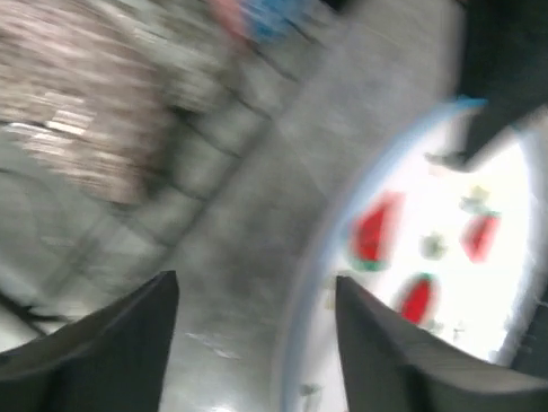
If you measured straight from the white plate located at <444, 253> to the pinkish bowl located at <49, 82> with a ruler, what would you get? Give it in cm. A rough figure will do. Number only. 24
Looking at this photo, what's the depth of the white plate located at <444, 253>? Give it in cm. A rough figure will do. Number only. 23
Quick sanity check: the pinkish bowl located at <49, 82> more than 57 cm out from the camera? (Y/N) N
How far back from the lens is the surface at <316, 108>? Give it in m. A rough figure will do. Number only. 0.33
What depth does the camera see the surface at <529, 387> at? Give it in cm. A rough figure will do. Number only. 4
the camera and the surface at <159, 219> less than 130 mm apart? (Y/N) N
